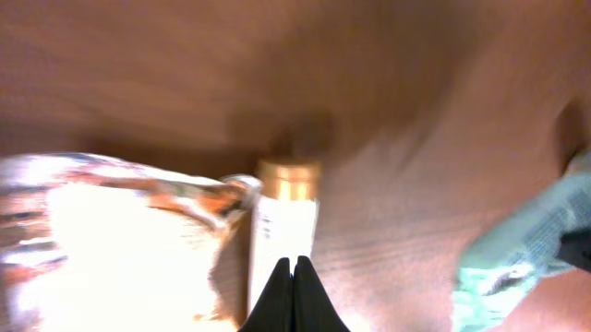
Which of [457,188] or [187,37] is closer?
[187,37]

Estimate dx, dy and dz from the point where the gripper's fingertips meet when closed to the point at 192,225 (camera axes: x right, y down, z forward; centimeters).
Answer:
(-7.2, 0.8, 11.5)

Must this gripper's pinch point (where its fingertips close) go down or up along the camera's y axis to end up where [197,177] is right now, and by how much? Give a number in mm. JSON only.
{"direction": "up", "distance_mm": 26}

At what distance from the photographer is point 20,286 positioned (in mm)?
179

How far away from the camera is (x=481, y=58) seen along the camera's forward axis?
32.3 cm

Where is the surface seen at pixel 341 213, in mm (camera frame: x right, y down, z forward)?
(44, 46, 294)

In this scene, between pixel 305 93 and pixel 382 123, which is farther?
pixel 382 123

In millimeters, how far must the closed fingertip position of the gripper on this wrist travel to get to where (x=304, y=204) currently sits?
125

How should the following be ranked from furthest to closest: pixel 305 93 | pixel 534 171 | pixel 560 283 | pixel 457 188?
pixel 560 283 → pixel 534 171 → pixel 457 188 → pixel 305 93

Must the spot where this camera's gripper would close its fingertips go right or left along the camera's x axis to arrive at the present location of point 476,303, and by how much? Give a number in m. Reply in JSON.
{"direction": "right", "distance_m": 0.109}

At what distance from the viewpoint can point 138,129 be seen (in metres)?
0.215

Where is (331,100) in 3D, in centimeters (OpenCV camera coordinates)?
(3.1, -5.8, 26.7)

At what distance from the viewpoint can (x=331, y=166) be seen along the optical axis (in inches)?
11.01

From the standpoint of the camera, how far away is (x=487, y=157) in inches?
14.00

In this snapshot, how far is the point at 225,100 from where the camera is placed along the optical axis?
0.767 ft

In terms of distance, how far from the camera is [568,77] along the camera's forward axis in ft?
1.257

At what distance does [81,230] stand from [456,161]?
35.6cm

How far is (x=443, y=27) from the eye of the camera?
11.69 inches

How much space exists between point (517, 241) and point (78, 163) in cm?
27.0

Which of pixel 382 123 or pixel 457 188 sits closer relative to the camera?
pixel 382 123

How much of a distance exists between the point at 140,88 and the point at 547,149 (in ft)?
1.583

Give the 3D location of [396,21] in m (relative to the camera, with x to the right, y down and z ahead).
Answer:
(0.093, -0.134, 0.276)

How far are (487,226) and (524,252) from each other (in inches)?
9.37

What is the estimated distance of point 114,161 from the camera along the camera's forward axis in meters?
0.194

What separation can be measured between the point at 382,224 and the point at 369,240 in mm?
22

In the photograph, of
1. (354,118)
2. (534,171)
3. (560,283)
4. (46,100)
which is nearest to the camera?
(46,100)

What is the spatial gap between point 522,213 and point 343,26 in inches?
7.72
